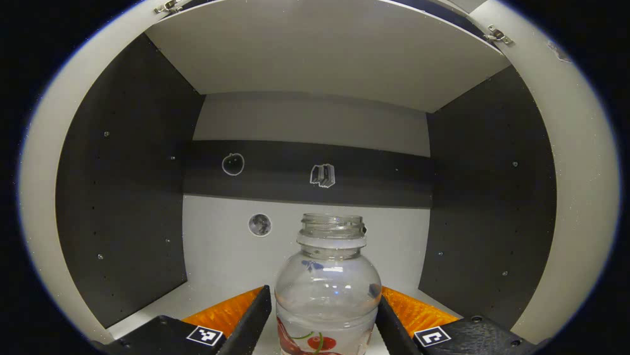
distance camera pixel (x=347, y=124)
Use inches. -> 13.4 in
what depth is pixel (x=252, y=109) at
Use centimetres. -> 33.3 cm
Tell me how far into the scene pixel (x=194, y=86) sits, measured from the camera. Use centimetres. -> 29.3 cm
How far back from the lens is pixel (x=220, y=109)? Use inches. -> 13.0 in
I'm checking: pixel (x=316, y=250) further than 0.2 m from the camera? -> no
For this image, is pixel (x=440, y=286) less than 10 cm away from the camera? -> no
